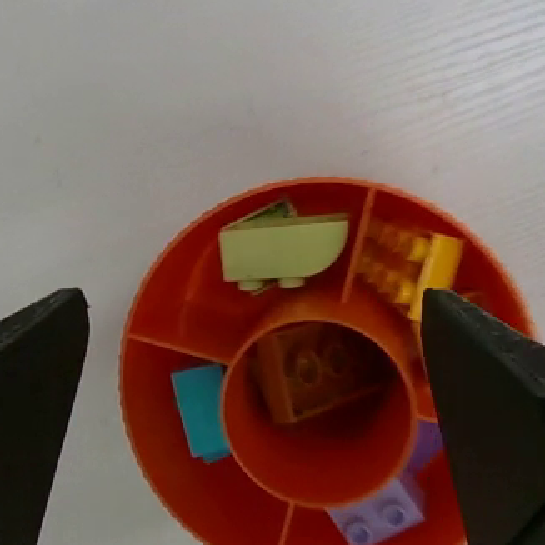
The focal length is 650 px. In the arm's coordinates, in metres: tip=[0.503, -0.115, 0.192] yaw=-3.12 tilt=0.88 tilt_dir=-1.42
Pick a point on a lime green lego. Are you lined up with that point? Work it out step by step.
Lime green lego: at (264, 247)
Spot straight below the gripper: (295, 272)
Gap right in the picture ≈ -0.012 m
Gap up in the picture ≈ 0.009 m
Picture right, in the arm's axes = (cos(yaw), sin(yaw)) = (cos(-3.12), sin(-3.12)) = (-1.000, -0.022)
Picture up, in the arm's axes = (-sin(yaw), cos(yaw)) = (0.022, -1.000)
Move = gap right · picture right + gap up · picture up = -0.012 · (-1.000, -0.022) + 0.009 · (0.022, -1.000) = (0.012, -0.009) m
Goal = tip + move = (0.503, -0.115) + (0.012, -0.009) = (0.515, -0.124) m
Distance to move = √(0.012² + (-0.009)²) = 0.015 m
Lined up (within 0.02 m)? 0.015 < 0.02, so yes
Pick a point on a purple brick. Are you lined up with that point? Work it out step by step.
Purple brick: at (394, 510)
Spot straight below the gripper: (295, 272)
Gap right in the picture ≈ 0.035 m
Gap up in the picture ≈ -0.090 m
Picture right, in the arm's axes = (cos(yaw), sin(yaw)) = (cos(-3.12), sin(-3.12)) = (-1.000, -0.022)
Picture up, in the arm's axes = (-sin(yaw), cos(yaw)) = (0.022, -1.000)
Move = gap right · picture right + gap up · picture up = 0.035 · (-1.000, -0.022) + (-0.090) · (0.022, -1.000) = (-0.037, 0.089) m
Goal = tip + move = (0.503, -0.115) + (-0.037, 0.089) = (0.466, -0.026) m
Distance to move = √((-0.037)² + 0.089²) = 0.096 m
Lined up (within 0.02 m)? 0.096 ≥ 0.02, so no
